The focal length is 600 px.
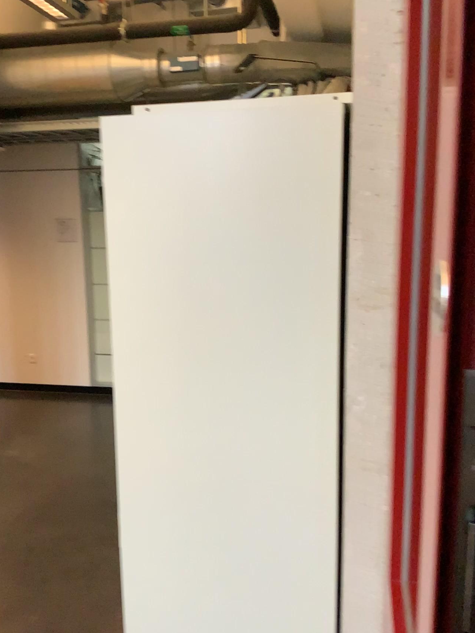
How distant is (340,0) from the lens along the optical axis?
388 centimetres

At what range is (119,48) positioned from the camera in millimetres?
3983

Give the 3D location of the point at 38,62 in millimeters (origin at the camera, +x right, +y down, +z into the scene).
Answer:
(-1363, -1743, 4051)

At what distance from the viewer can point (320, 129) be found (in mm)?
1150

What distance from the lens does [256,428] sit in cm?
128

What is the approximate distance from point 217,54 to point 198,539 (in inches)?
138

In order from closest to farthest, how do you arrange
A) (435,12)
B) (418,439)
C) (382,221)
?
(435,12) < (418,439) < (382,221)

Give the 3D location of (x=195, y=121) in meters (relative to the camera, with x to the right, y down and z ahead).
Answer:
(-0.09, -0.40, 1.21)

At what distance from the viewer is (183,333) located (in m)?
1.28

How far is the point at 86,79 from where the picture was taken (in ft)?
13.4

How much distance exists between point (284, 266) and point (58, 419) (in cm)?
417

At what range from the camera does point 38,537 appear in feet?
10.5

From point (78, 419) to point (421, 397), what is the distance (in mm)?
4476

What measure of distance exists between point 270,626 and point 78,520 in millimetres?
2288

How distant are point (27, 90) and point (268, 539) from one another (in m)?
3.86

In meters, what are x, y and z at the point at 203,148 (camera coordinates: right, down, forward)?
(-0.07, -0.34, 1.21)

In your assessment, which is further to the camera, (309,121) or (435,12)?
(309,121)

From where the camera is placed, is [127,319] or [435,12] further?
[127,319]

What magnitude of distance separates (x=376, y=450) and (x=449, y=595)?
2.02 ft

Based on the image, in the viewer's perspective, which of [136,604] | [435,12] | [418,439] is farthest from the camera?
[136,604]

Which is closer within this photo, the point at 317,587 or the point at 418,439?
the point at 418,439

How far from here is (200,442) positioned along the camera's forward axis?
131 cm

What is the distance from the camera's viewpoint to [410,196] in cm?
92
